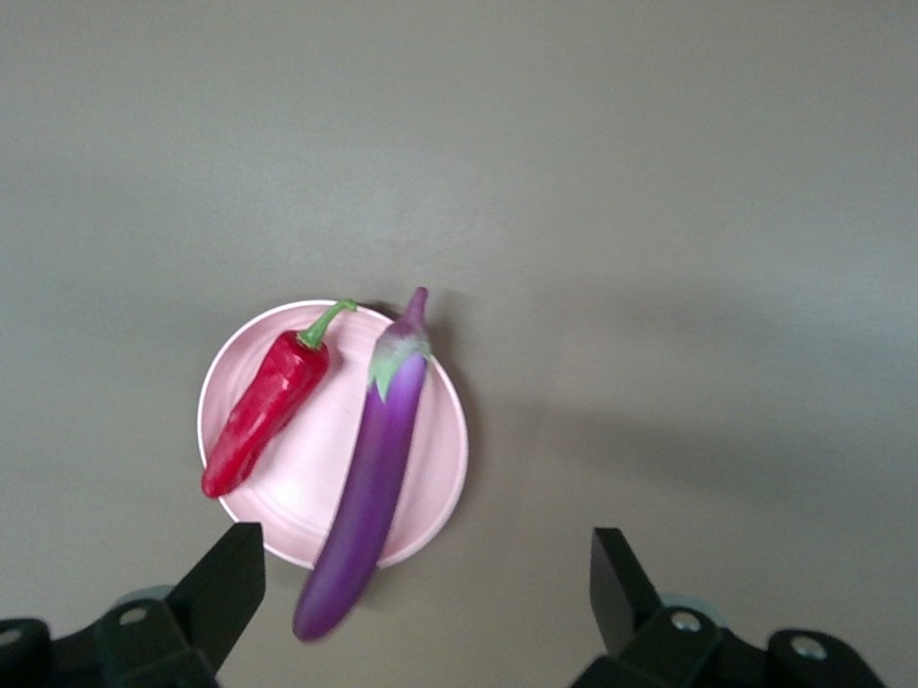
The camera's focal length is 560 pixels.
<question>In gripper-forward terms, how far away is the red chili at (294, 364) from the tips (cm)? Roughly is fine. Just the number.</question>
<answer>20</answer>
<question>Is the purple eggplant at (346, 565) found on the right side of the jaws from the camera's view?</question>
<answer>No</answer>
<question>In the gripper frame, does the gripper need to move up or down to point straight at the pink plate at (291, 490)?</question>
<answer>down</answer>
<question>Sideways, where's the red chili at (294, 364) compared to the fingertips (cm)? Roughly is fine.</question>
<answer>left by 10</answer>
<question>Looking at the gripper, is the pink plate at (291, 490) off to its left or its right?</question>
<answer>left</answer>
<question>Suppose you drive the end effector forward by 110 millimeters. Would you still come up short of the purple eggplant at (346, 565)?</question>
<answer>Yes</answer>
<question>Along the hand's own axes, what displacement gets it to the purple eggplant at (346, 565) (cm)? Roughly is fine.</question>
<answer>left by 6, down by 9, forward by 18</answer>
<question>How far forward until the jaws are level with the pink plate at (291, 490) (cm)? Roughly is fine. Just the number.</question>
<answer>25</answer>
